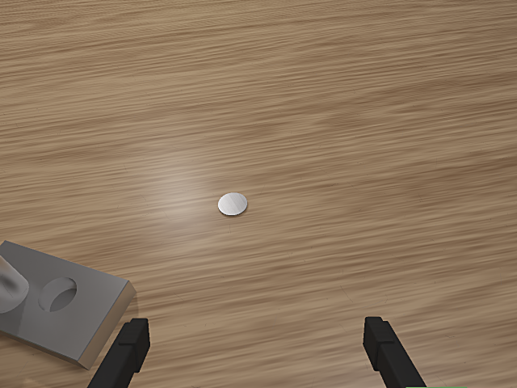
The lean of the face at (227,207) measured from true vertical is 90 degrees.
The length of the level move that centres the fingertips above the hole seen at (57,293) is 0.15 meters.
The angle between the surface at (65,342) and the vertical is 90 degrees.
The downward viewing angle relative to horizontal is 49 degrees.
